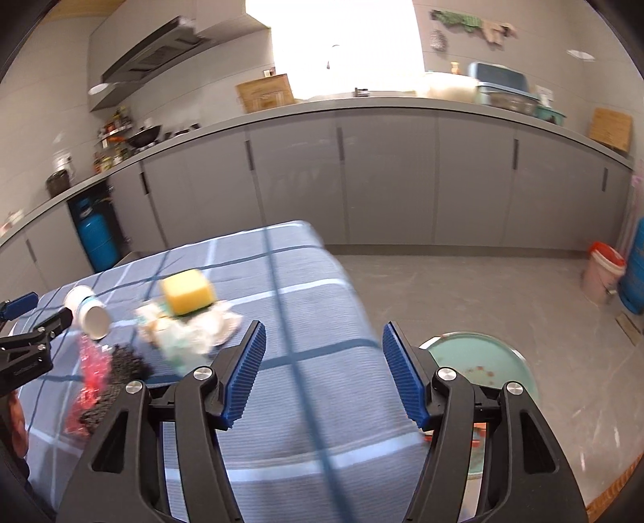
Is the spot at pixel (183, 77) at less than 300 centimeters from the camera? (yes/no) Yes
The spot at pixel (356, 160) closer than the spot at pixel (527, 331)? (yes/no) No
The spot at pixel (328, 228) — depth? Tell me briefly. About 121.6 centimeters.
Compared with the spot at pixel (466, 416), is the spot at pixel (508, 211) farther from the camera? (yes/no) Yes
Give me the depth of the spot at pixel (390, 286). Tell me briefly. Close to 106.2 centimeters.
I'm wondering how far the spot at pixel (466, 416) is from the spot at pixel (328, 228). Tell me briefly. 118.5 centimeters
